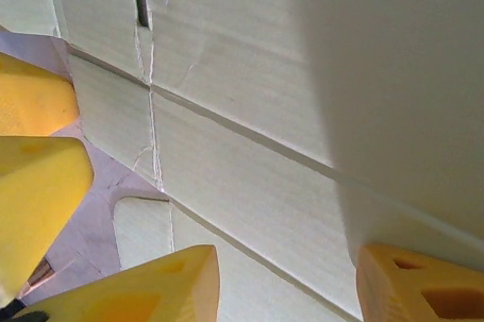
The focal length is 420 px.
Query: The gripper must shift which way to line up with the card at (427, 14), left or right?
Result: Right
